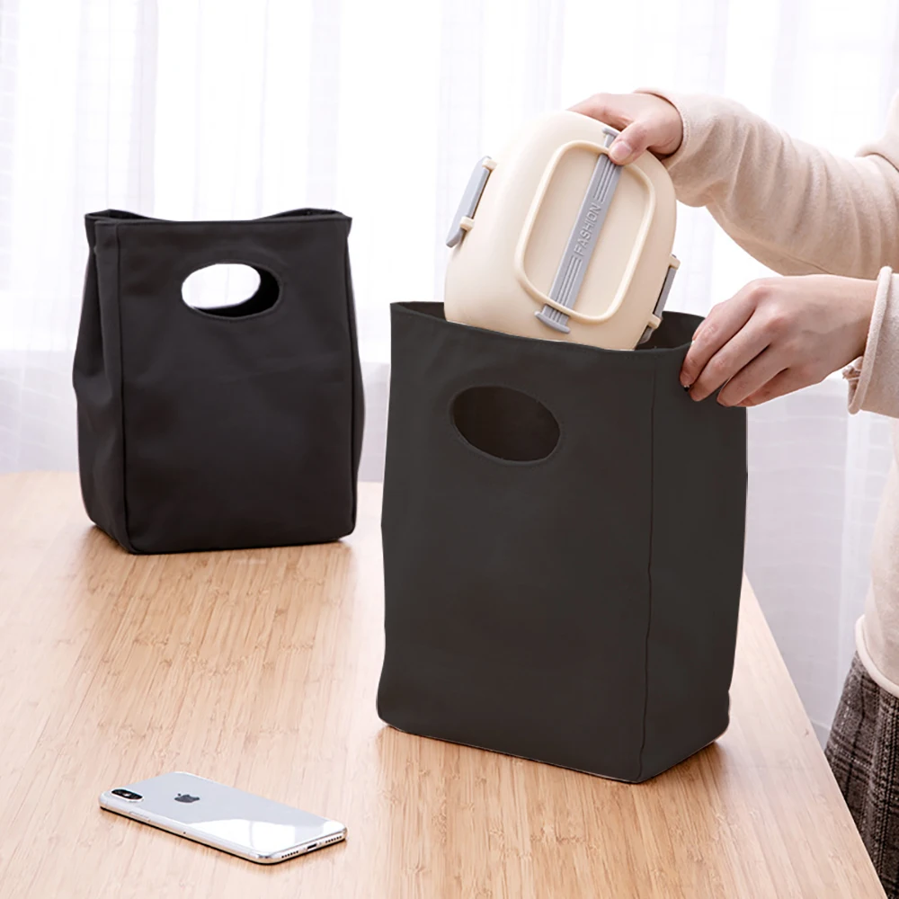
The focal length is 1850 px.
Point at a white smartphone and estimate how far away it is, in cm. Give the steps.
Position in the image: (224, 816)
Edge pixels: (102, 793), (339, 841)
Size in pixels = sqrt((339 - 102)^2 + (841 - 793)^2) = 242 px
True size: about 13.7 cm
Depth = focal length * true size / size in pixels = 1850 * 13.7 / 242 = 104.7 cm
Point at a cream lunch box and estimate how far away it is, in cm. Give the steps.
Position in the image: (563, 239)
Edge pixels: (446, 284), (674, 198)
Size in pixels = sqrt((674 - 446)^2 + (284 - 198)^2) = 244 px
True size: about 14.9 cm
Depth = focal length * true size / size in pixels = 1850 * 14.9 / 244 = 113.0 cm
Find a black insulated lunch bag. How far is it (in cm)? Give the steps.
Position in the image: (557, 547)
Edge pixels: (507, 335), (608, 774)
Size in pixels = sqrt((608 - 507)^2 + (774 - 335)^2) = 450 px
True size: about 27.2 cm
Depth = focal length * true size / size in pixels = 1850 * 27.2 / 450 = 111.8 cm
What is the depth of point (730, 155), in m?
1.310
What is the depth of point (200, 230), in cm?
147.5
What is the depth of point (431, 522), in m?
1.139
